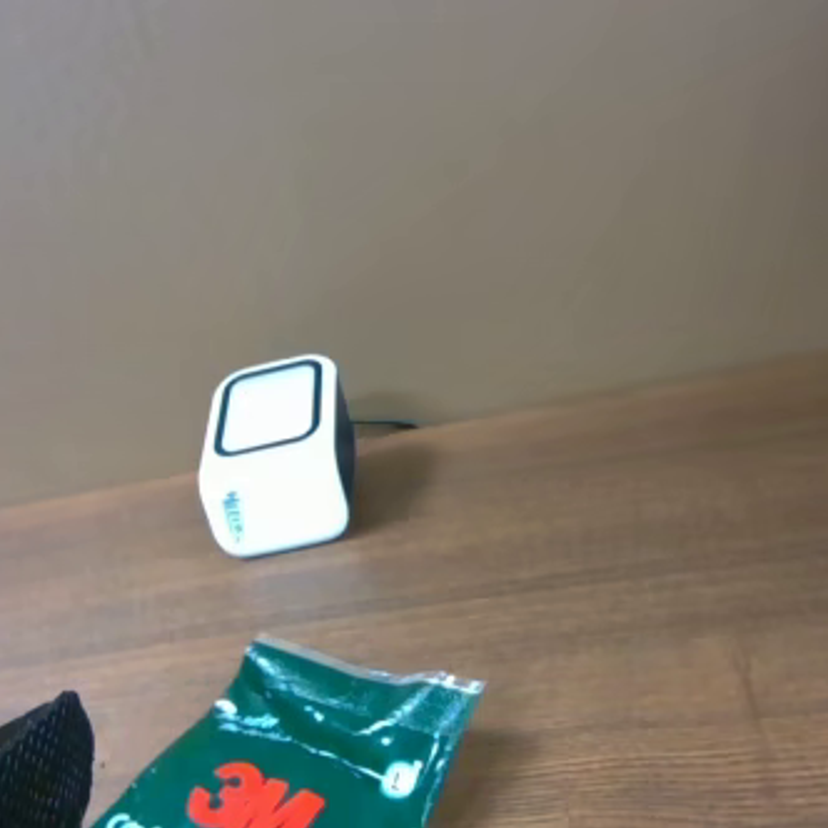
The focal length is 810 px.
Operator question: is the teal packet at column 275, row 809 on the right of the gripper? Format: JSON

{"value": false}

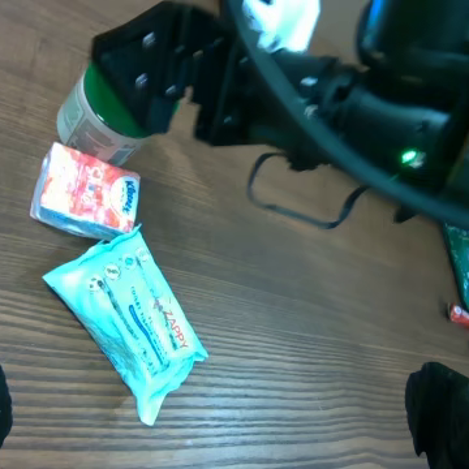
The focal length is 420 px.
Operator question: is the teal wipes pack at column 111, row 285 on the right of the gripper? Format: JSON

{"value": false}

